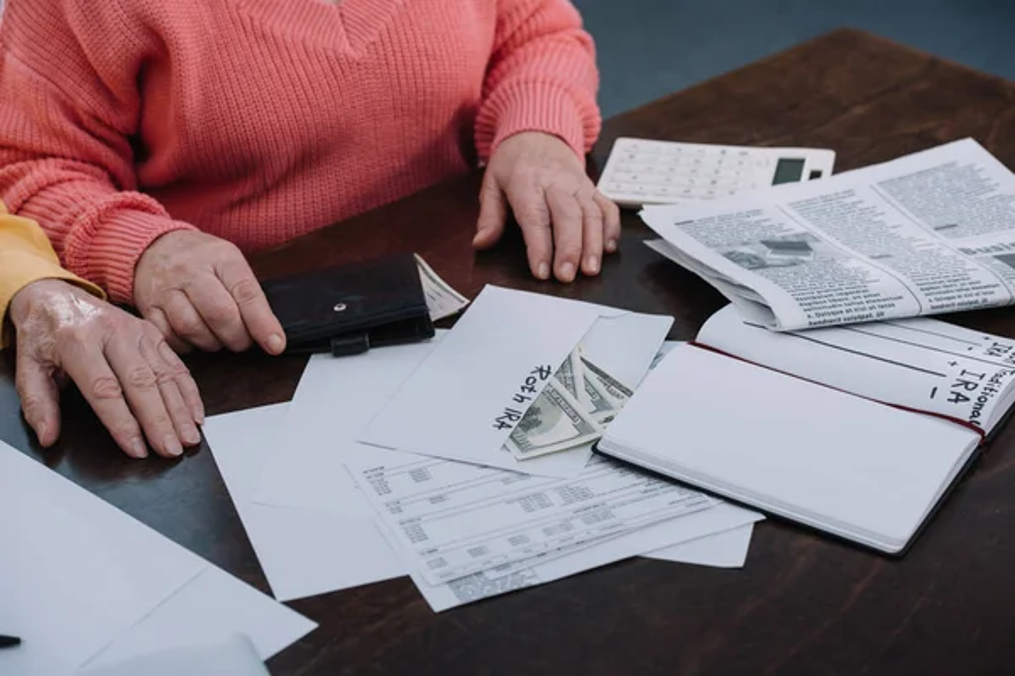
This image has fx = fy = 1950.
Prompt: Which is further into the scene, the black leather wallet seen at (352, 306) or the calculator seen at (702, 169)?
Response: The calculator

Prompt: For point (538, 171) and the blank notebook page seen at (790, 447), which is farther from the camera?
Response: Point (538, 171)

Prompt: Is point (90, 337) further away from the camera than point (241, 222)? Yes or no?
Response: No

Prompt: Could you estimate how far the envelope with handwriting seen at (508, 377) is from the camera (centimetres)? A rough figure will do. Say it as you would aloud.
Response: One hundred twenty-five centimetres

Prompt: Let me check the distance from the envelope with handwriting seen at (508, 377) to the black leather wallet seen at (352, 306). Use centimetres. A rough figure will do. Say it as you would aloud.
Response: Twelve centimetres

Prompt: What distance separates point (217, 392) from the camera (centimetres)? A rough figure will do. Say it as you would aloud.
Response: One hundred twenty-six centimetres

